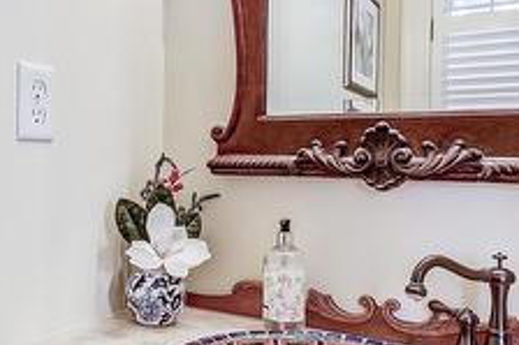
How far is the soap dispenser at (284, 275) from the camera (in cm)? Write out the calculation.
Opposite edges: (284, 218), (284, 333)
Real size ≈ 18.7 cm
Apparent size = 333 − 218 = 115 px
Focal length ≈ 590 px
Distance from the camera = focal length × real size / apparent size = 590 × 18.7 / 115 = 95.9 cm
